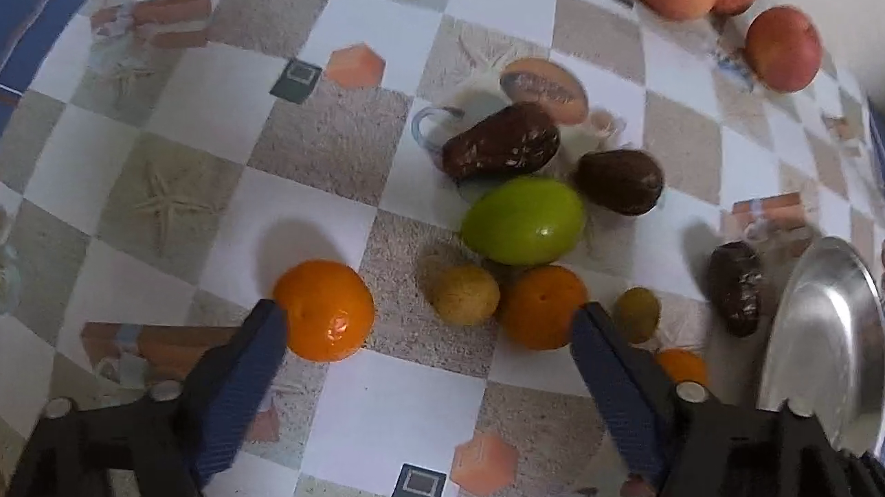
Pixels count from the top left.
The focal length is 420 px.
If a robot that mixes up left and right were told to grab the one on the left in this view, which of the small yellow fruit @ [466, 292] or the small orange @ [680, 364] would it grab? the small orange
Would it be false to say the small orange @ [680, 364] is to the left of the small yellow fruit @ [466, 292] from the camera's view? yes
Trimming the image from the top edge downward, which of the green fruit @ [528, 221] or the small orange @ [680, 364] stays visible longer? the small orange
